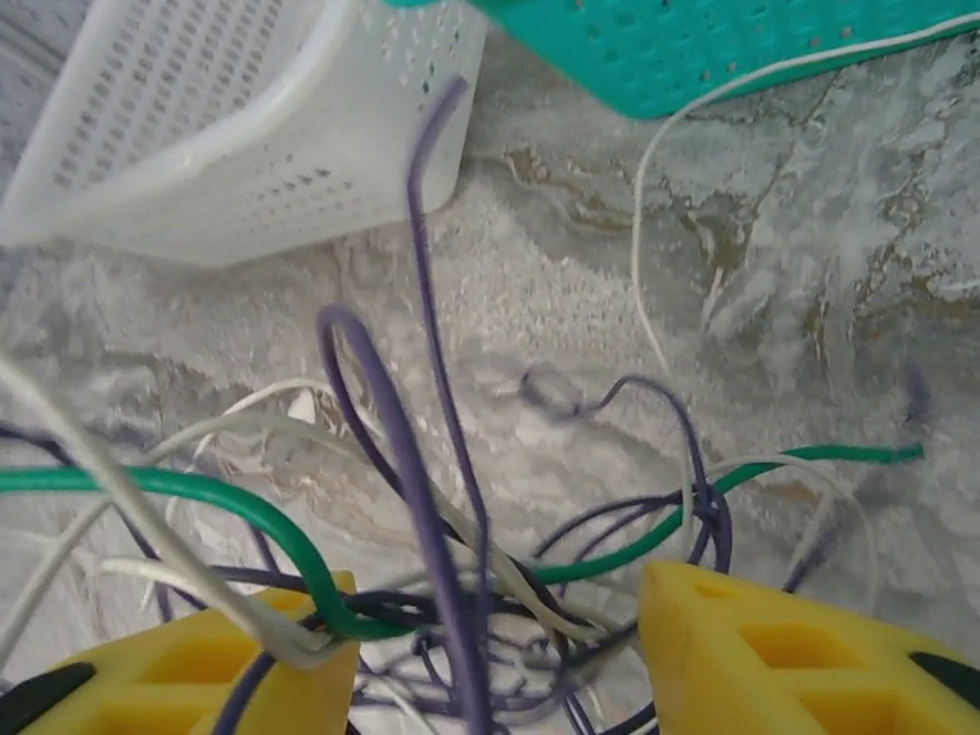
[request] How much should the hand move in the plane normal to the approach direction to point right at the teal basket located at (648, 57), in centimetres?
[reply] right: 4.8 centimetres, up: 8.1 centimetres
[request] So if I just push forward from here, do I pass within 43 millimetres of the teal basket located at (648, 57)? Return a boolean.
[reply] false
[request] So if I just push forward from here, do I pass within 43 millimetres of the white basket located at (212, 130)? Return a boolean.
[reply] false
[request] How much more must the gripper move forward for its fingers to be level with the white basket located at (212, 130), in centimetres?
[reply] 13.4 centimetres
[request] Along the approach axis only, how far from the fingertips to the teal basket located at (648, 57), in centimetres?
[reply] 13.9 centimetres
